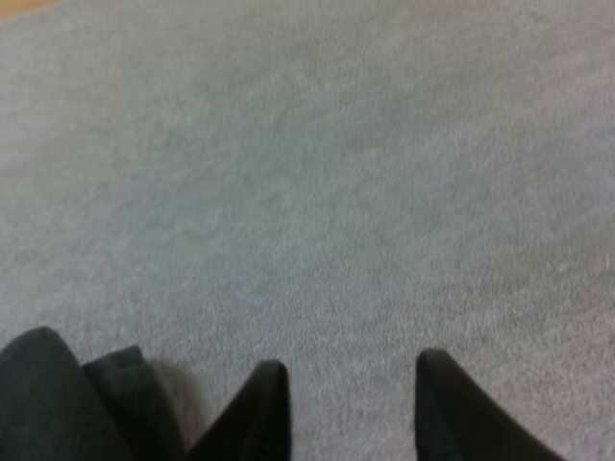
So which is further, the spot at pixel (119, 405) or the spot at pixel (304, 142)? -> I'd go with the spot at pixel (304, 142).
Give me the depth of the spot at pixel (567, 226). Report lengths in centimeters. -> The depth is 40.3 centimetres.
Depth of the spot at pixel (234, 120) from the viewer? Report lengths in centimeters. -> About 43.0 centimetres from the camera.
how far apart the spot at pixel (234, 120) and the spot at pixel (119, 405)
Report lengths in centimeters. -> Looks like 21.6 centimetres.
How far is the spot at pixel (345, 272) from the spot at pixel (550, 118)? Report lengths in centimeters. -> About 19.7 centimetres apart.
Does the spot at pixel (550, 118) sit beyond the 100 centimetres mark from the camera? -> no
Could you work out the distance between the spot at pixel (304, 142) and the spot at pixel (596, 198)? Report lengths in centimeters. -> Around 20.9 centimetres, point to point.
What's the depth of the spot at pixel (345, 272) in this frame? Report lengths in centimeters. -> 38.6 centimetres or so.
